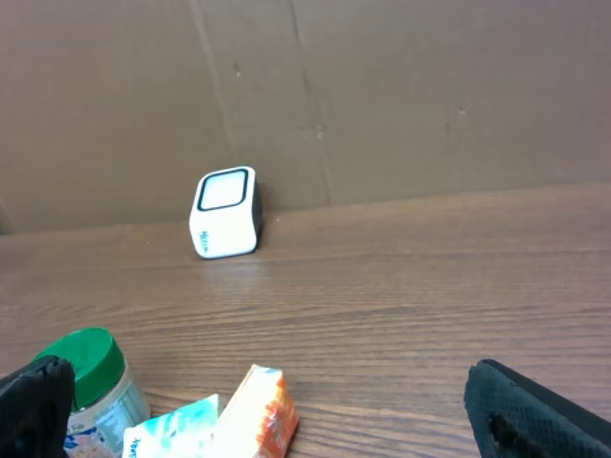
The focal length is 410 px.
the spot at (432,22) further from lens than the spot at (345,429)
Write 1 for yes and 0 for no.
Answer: 1
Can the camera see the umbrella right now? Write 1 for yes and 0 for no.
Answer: 0
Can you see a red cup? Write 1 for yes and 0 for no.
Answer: 0
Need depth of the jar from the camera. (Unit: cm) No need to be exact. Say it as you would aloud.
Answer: twenty-six centimetres
